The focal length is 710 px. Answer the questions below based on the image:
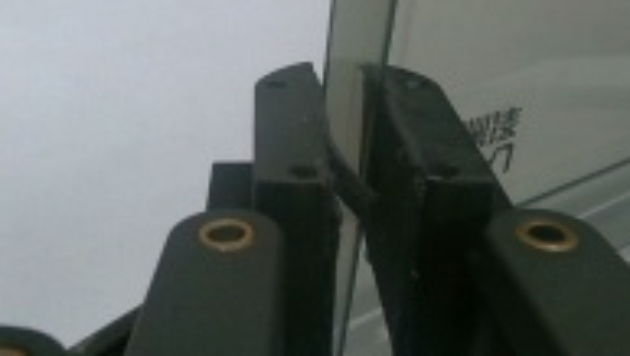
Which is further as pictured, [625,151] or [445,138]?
[625,151]

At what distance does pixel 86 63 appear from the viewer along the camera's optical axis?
20.1 centimetres

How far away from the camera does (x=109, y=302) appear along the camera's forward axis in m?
0.156

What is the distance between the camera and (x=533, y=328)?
2.52 inches

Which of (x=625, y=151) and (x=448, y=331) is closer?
(x=448, y=331)

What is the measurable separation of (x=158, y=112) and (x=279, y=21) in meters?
0.066

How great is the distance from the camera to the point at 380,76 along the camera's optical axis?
100mm

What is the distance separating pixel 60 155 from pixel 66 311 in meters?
0.045

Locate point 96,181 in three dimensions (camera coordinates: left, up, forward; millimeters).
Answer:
(55, -1, 175)

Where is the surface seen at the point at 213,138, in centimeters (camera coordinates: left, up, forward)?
(2.9, 1.1, 19.7)

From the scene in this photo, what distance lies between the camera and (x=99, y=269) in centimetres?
16.0

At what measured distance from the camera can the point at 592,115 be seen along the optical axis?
182 mm

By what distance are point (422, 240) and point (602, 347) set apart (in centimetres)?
2.4

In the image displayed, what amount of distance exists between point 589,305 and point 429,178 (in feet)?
0.069

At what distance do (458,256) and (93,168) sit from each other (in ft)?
0.401

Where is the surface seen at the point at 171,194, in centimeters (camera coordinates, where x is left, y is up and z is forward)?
(3.7, -0.4, 18.0)

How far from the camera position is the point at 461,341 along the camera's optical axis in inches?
3.26

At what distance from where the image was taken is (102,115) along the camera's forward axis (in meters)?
0.190

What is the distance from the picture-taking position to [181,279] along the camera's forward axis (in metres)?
0.066
